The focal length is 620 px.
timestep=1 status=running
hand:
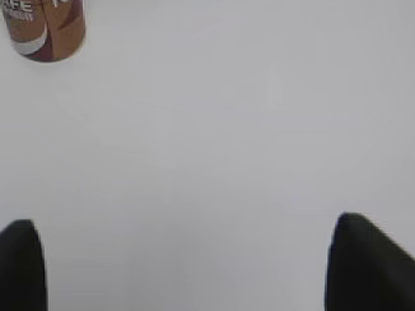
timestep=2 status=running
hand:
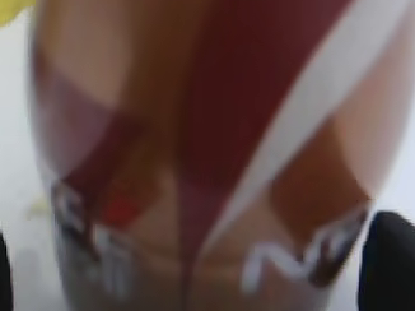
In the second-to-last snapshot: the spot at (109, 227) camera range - 38 centimetres
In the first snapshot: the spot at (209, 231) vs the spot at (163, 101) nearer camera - the spot at (209, 231)
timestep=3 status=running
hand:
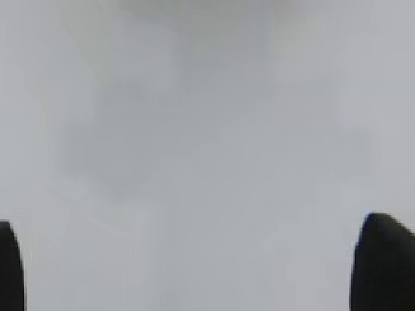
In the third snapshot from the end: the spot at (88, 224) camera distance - 38 centimetres
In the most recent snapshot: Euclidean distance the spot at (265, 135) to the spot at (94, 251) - 10 centimetres
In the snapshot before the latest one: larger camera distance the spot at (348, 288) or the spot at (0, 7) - the spot at (0, 7)
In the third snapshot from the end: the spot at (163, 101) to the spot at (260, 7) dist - 12 centimetres
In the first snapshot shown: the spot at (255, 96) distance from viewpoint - 44 centimetres
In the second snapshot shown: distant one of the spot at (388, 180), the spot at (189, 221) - the spot at (388, 180)
